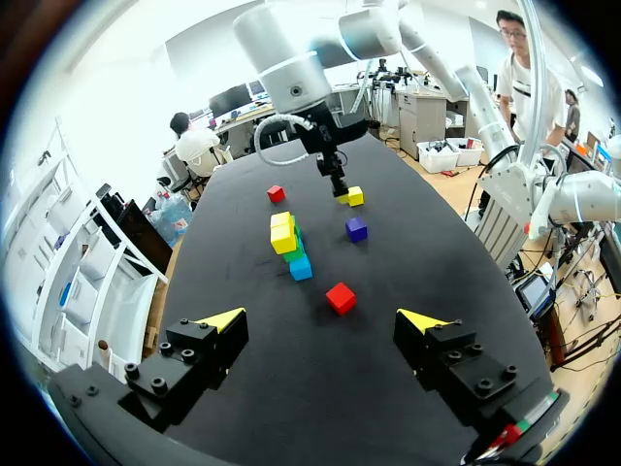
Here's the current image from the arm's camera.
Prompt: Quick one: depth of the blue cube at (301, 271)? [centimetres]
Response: 32.5

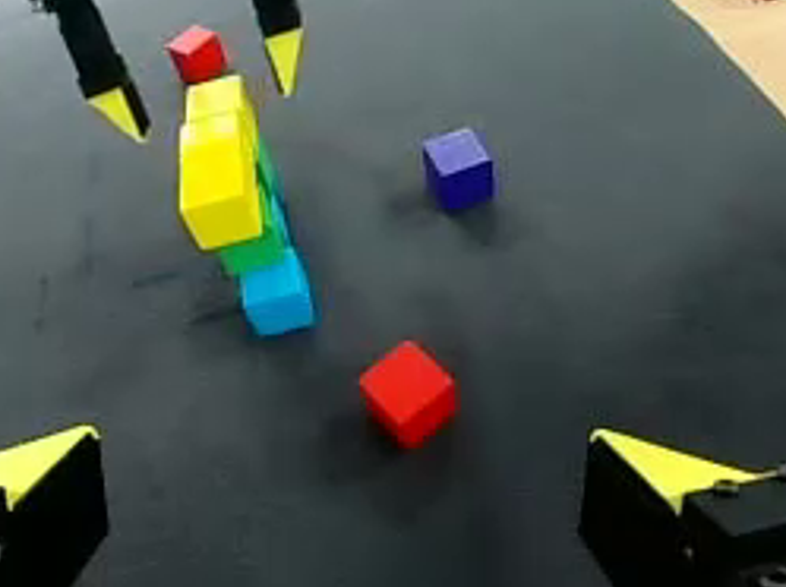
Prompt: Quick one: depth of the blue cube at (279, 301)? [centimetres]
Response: 32.2

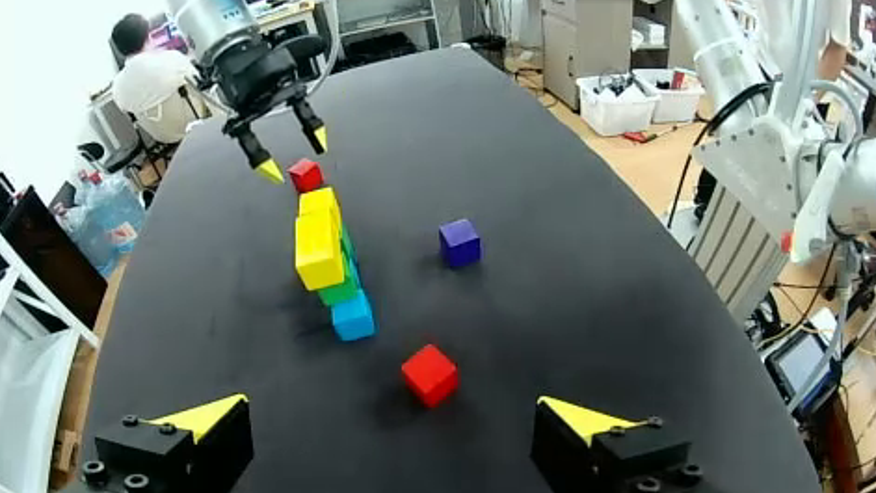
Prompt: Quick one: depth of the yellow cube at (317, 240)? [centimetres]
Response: 30.3

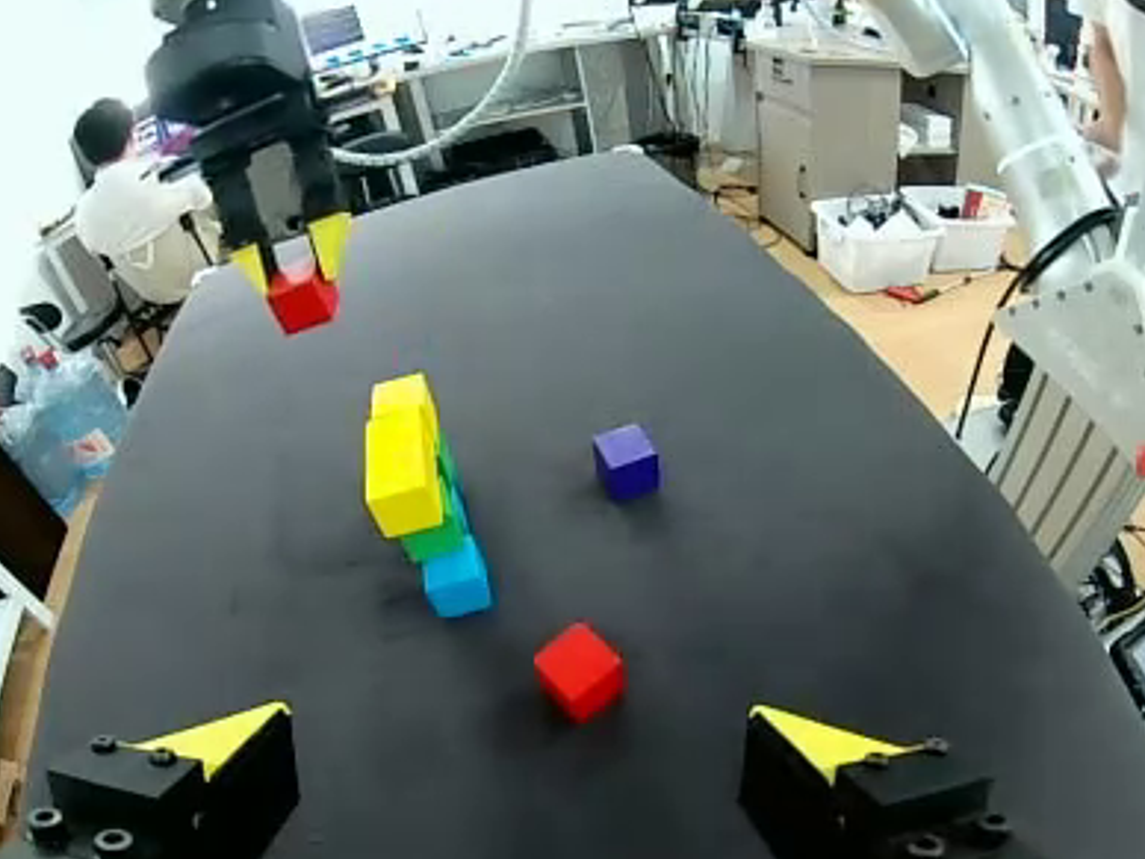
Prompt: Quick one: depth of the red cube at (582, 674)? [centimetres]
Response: 27.2

